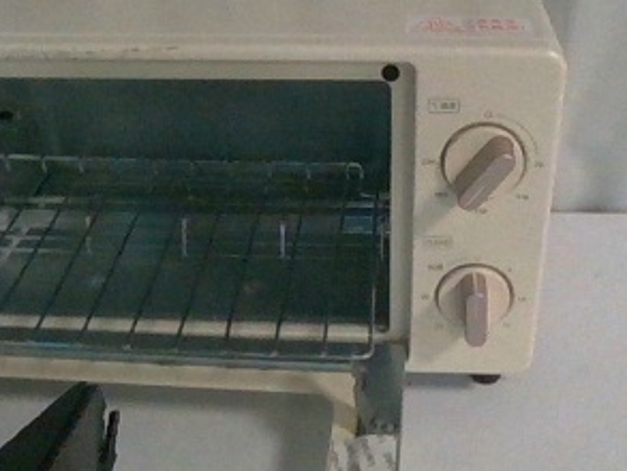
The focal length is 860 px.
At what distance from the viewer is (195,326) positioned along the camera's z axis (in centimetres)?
45.8

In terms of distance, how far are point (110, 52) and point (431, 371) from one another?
0.222m

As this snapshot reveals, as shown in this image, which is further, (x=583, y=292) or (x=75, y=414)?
(x=583, y=292)

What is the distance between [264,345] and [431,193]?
12.7cm

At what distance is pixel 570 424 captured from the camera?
0.453 metres

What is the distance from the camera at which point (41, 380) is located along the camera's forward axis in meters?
0.484

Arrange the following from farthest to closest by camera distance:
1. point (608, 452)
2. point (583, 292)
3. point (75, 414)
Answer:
point (583, 292) → point (608, 452) → point (75, 414)

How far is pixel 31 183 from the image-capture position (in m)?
0.576

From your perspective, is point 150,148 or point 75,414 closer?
point 75,414

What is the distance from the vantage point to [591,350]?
501mm

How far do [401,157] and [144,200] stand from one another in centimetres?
24.1

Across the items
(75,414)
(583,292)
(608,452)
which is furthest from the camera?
(583,292)

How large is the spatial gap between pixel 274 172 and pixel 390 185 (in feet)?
0.654

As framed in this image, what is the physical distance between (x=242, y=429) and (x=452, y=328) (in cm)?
12.4

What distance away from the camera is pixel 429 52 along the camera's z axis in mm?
347

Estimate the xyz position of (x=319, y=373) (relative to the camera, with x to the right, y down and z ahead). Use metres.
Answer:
(0.004, 0.073, 0.455)

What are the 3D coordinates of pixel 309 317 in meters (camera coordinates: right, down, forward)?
(-0.002, 0.043, 0.457)

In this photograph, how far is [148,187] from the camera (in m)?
0.577

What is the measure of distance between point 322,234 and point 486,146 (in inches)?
7.13

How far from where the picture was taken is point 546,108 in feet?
1.159

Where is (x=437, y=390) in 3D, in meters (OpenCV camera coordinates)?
(0.069, 0.086, 0.476)

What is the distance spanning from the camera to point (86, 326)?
0.446 m
